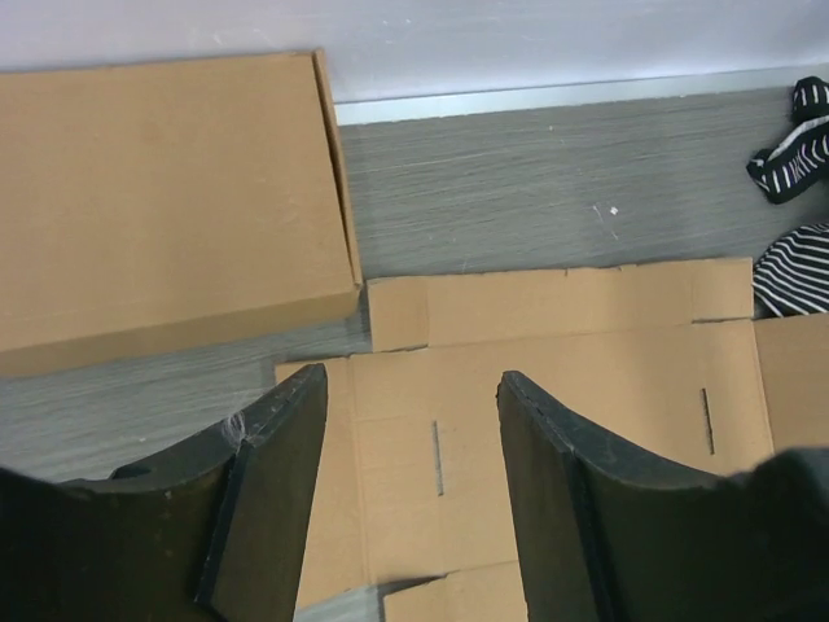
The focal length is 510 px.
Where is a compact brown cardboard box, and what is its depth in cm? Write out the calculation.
Pixel: (176, 207)
Edge pixels: (161, 64), (182, 347)
Size in pixels = sqrt((182 - 161)^2 + (347 - 64)^2) = 284 px
Physical size ≈ 19.8 cm
Distance from the camera = focal length * physical size / size in pixels = 510 * 19.8 / 284 = 35.6 cm
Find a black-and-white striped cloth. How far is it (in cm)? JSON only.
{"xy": [793, 271], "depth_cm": 48.5}
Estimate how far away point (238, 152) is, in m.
0.35
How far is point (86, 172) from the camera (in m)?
0.33
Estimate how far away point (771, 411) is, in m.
0.47
